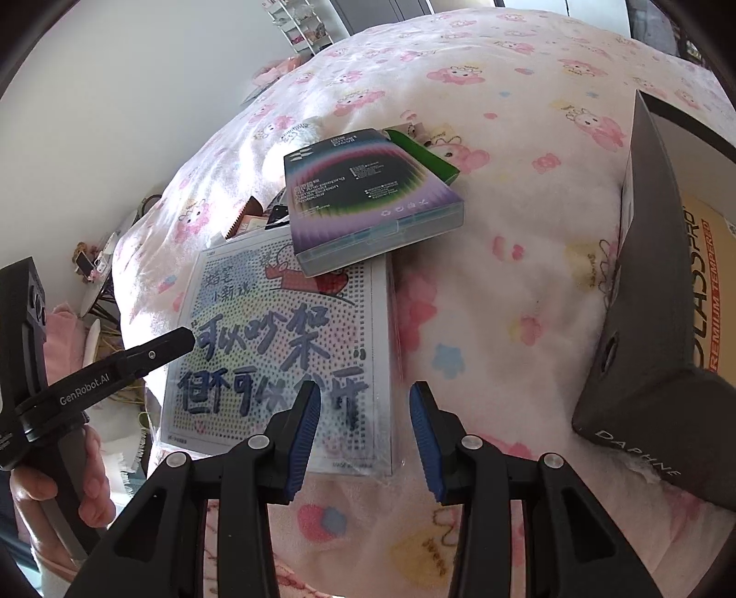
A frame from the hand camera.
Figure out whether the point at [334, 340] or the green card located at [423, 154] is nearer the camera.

point at [334, 340]

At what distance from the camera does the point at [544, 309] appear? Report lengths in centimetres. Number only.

15.2

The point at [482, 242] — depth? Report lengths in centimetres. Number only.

18.7

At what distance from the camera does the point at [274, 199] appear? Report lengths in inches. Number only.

11.7

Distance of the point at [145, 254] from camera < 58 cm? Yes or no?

yes

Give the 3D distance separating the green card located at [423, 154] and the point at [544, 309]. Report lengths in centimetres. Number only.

15.8

